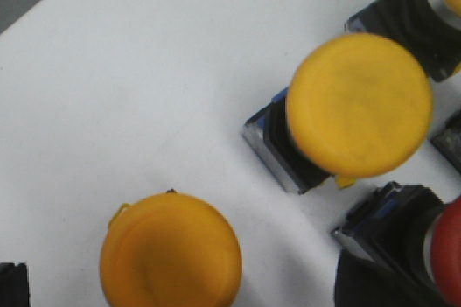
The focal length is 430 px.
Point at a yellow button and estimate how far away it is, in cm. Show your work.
Location: (359, 102)
Edge pixels: (307, 157), (410, 54)
Apparent size = sqrt((410 - 307)^2 + (157 - 54)^2) = 146 px
Actual size: about 3.8 cm
Distance = focal length * actual size / apparent size = 430 * 3.8 / 146 = 11.2 cm
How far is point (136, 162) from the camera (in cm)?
18.9
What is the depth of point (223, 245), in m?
0.113
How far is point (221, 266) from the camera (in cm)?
11.2
